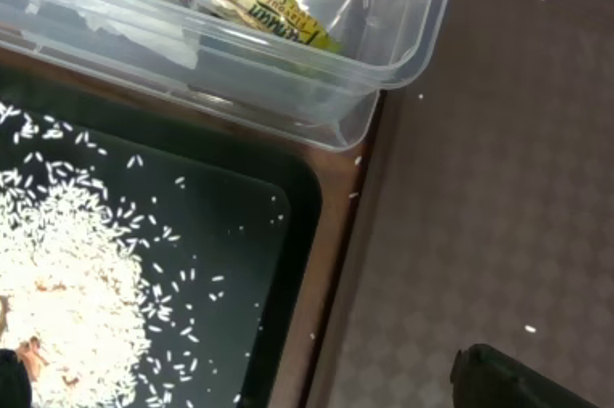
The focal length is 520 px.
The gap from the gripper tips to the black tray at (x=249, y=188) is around 21.7 cm.
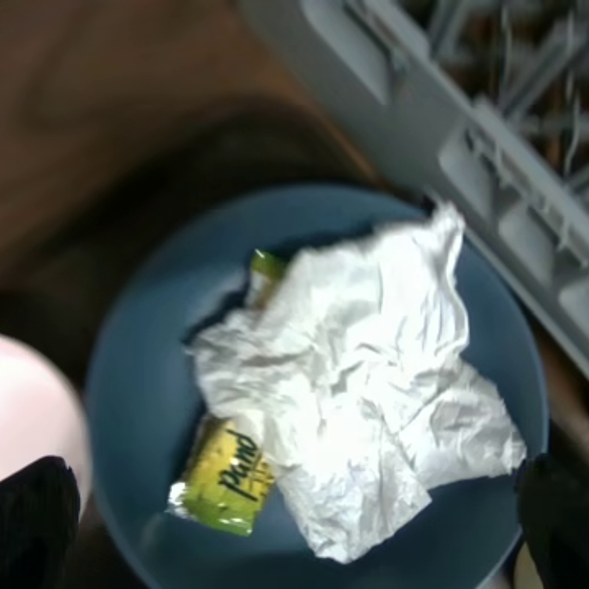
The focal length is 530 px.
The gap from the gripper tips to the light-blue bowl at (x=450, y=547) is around 17.7 cm.
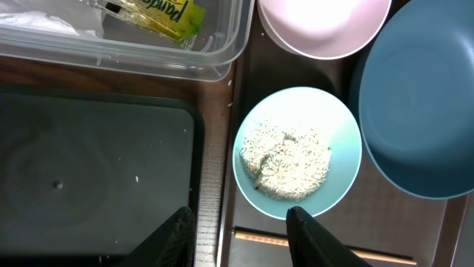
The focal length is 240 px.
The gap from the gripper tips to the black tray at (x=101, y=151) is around 19.0 cm.
